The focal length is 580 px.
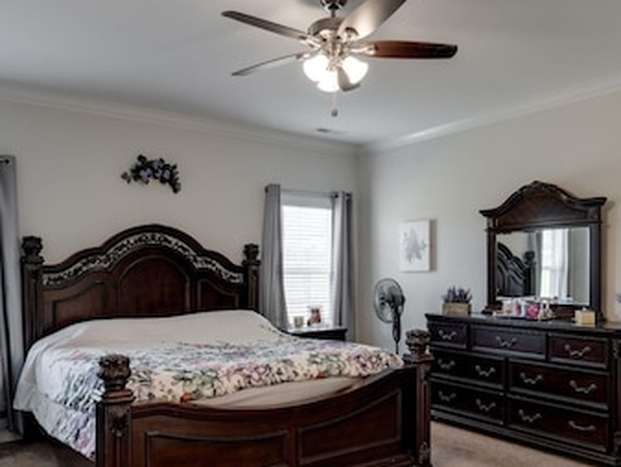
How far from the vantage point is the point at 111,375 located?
2490mm

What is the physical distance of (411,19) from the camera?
322 cm

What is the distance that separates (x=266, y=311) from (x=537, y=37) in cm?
326

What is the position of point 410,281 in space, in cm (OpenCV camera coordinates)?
(99, 48, 578)

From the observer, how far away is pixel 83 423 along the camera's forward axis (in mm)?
2841

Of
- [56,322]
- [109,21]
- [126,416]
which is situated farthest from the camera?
[56,322]

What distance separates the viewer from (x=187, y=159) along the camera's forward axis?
208 inches

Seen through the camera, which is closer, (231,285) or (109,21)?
(109,21)

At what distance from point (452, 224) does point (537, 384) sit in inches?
69.1

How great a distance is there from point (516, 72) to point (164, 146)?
2924 millimetres

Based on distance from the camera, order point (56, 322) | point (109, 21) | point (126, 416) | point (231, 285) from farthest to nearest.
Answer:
point (231, 285)
point (56, 322)
point (109, 21)
point (126, 416)

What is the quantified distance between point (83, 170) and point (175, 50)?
5.21 feet

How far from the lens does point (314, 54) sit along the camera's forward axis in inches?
116

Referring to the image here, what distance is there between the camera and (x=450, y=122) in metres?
5.36

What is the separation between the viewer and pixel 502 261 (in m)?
4.87

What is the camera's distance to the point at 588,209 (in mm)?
4289

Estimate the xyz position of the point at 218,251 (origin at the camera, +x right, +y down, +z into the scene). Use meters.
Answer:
(-0.86, 0.18, 5.40)

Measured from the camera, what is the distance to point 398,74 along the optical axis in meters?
4.09

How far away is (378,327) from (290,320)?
994 millimetres

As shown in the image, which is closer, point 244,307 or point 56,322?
point 56,322

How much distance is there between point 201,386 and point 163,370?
26 centimetres

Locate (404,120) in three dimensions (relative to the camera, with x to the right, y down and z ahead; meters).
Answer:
(0.84, -1.00, 5.32)

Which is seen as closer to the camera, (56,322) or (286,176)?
(56,322)
